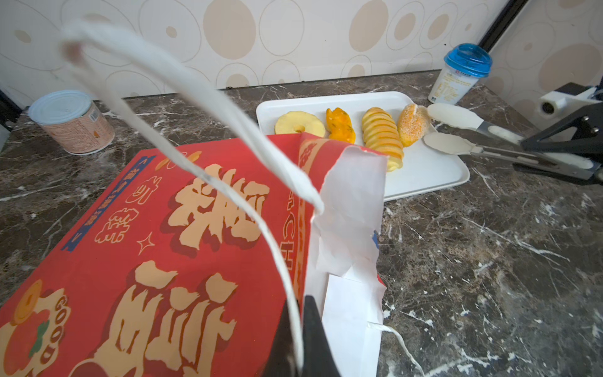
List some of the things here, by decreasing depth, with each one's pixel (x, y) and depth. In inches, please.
- white tray: [424, 169], 16.3 in
- orange pastry: [414, 121], 16.3 in
- orange pastry: [339, 123], 16.2 in
- orange pastry: [381, 134], 15.7 in

